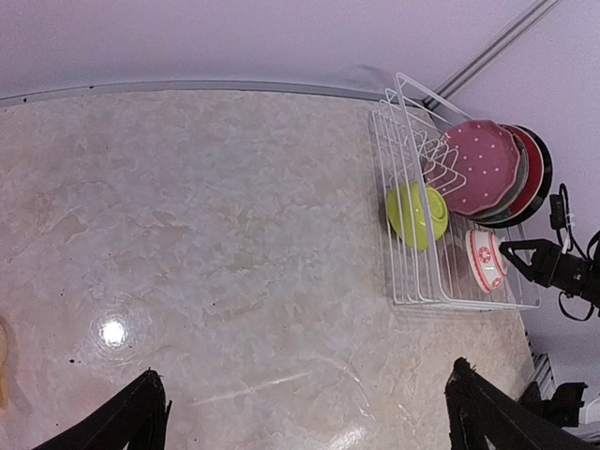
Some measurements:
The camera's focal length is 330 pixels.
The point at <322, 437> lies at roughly 13 inches from the camera.
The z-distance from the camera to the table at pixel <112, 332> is 11 inches.
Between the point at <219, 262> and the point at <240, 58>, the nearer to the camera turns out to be the point at <219, 262>.
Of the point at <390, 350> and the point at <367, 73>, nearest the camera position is the point at <390, 350>.
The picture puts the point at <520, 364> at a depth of 23 inches.
